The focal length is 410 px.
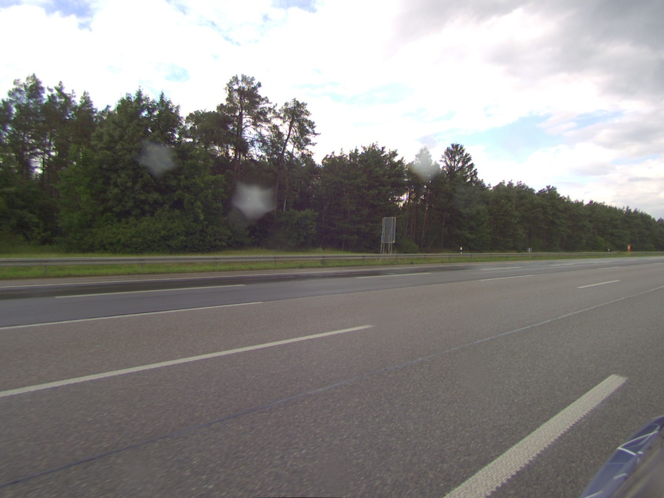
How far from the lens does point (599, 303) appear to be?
11.4 meters

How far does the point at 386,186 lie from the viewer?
46680 mm

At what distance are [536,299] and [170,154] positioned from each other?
2848 centimetres

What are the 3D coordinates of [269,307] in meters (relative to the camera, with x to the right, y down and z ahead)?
(-1.47, 1.30, 9.47)

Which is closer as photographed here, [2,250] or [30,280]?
[30,280]

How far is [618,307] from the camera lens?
10.7 m

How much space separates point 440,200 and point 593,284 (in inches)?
1761

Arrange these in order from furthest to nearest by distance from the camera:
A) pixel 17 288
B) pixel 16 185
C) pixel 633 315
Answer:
pixel 16 185 > pixel 17 288 > pixel 633 315

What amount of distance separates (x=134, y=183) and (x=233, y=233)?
9625mm

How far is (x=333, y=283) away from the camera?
51.2 ft

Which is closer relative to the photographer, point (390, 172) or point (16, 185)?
point (16, 185)

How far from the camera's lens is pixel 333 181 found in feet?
151

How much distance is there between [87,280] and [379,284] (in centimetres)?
1104

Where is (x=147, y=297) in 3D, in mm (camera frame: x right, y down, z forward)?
(-4806, 1219, 10420)

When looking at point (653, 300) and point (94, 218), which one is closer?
point (653, 300)

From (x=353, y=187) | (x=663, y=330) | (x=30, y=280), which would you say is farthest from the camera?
(x=353, y=187)

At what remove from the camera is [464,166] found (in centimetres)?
6715

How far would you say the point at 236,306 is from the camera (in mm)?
9384

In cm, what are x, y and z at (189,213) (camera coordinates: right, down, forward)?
(-1136, -271, 3186)

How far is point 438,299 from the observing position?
1153 cm

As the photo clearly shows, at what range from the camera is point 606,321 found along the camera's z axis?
8.54 m

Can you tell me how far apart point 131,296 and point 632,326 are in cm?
1126

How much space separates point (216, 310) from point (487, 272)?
18.4 metres
